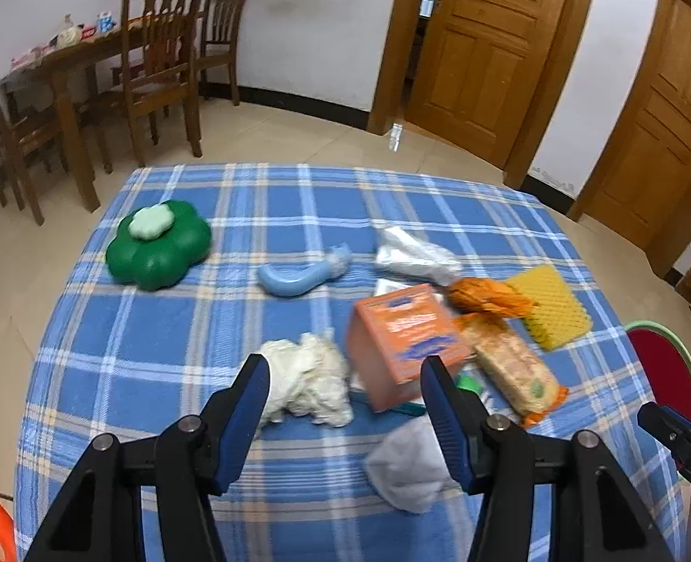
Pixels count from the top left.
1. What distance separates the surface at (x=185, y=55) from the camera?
It's roughly 994 mm from the lens.
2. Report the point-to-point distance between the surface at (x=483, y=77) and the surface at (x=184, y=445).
Roughly 2129 mm.
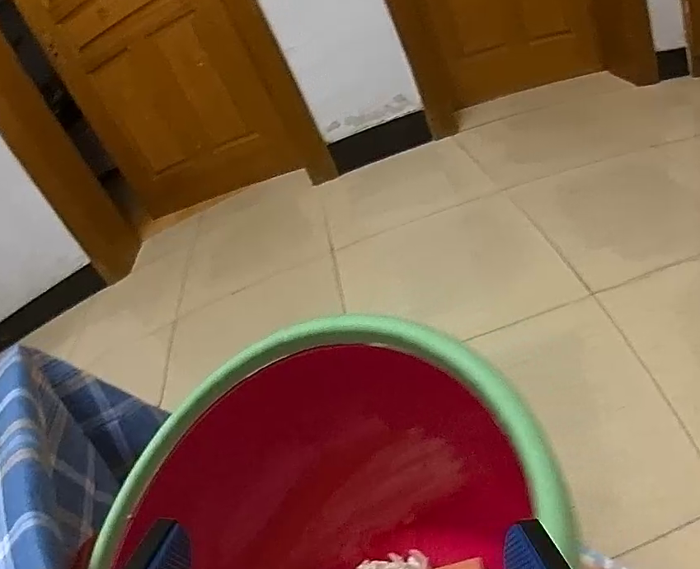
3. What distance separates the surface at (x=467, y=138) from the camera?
It's roughly 1673 mm from the lens.
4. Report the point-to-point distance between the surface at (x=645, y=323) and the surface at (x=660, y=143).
Roughly 786 mm.
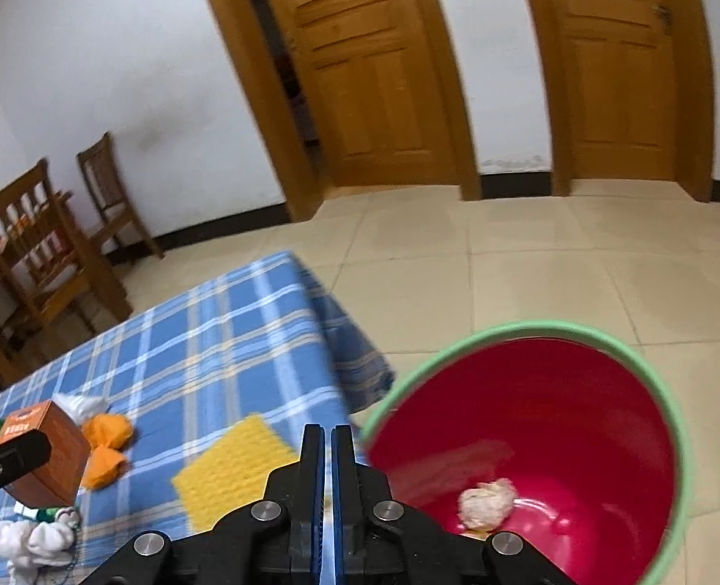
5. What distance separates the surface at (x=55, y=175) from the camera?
It's roughly 1994 mm from the lens.
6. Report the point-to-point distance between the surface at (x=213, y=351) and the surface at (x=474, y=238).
Roughly 1295 mm.
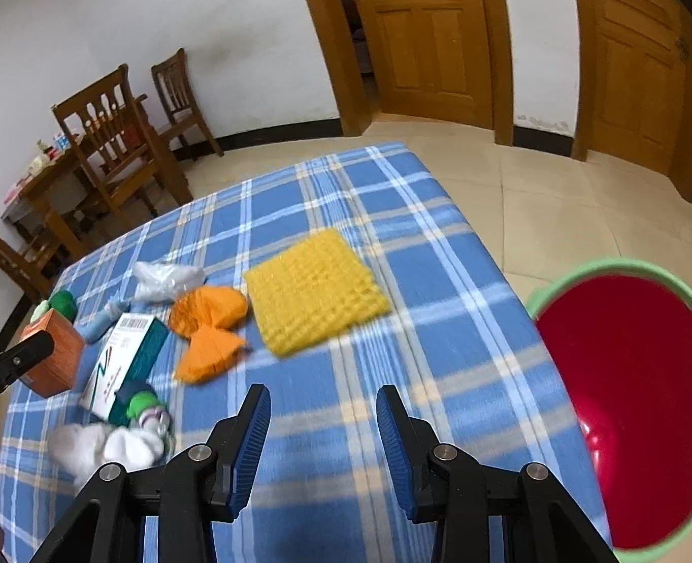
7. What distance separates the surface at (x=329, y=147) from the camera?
It's roughly 1729 mm from the lens.
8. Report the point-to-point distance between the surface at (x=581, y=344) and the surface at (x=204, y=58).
Roughly 2312 mm.
